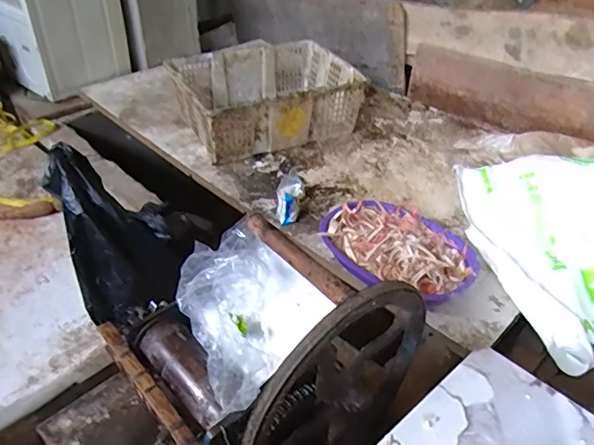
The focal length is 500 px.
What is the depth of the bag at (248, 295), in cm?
56.9
